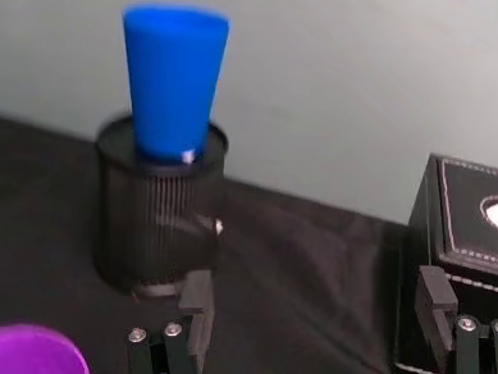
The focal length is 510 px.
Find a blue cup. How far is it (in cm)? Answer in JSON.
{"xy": [174, 44], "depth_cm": 27.1}
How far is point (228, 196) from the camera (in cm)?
44.5
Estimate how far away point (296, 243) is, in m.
0.399
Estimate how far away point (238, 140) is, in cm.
77.1
